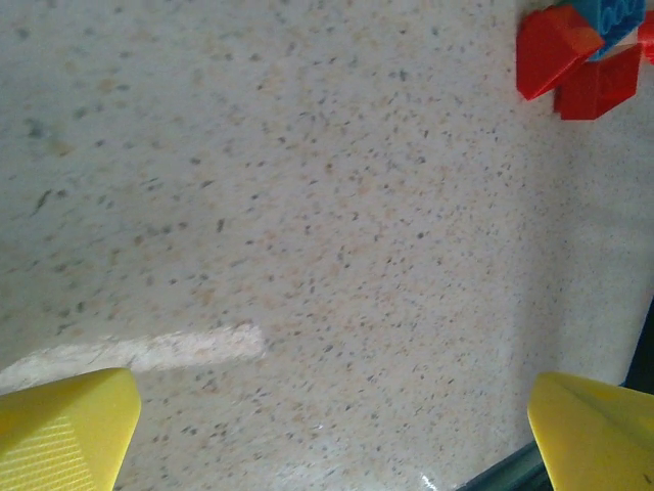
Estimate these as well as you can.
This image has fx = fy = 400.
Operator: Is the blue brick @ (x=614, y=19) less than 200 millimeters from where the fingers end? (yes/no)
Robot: No.
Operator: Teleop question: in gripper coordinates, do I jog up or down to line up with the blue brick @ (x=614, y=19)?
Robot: Up.
